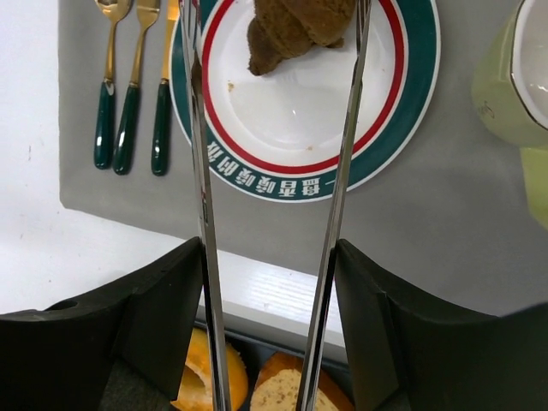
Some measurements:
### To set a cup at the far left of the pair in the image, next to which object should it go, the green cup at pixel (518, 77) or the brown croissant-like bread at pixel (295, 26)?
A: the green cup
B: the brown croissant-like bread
B: the brown croissant-like bread

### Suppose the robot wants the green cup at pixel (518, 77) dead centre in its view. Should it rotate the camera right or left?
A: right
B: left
A: right

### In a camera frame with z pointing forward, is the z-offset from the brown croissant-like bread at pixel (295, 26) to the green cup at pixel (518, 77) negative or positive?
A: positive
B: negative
B: negative

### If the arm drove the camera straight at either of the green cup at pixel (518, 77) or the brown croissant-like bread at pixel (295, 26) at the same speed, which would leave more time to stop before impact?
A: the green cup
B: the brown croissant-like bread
B: the brown croissant-like bread

